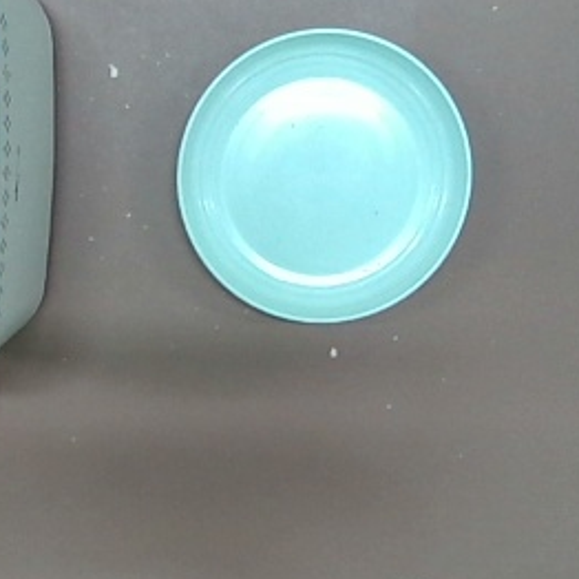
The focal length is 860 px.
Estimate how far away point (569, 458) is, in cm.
63.2
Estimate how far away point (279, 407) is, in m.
0.63
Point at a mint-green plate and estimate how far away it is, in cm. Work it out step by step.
Position in the image: (325, 149)
Edges: (177, 175), (469, 175)
Size in the image = 469 - 177 = 292 px
Physical size ~ 19.8 cm
Depth = focal length * physical size / size in the image = 860 * 19.8 / 292 = 58.3 cm
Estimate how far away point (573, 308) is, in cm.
61.4
